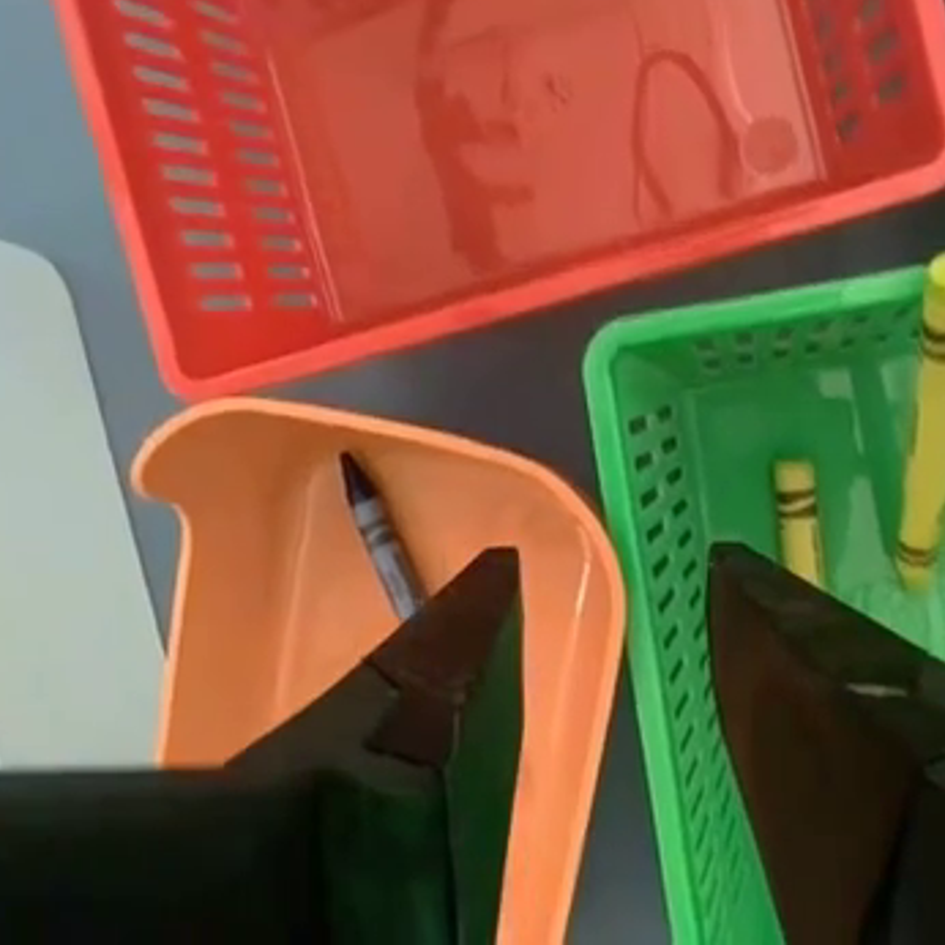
Question: Give the horizontal offset in the image from the fingertips to the orange tray at pixel (285, 577). [meters]
Answer: left: 0.073

Question: From the fingertips, how far forward (along the gripper axis) is the orange tray at pixel (285, 577)? [meters] Digits only.
Answer: 0.107

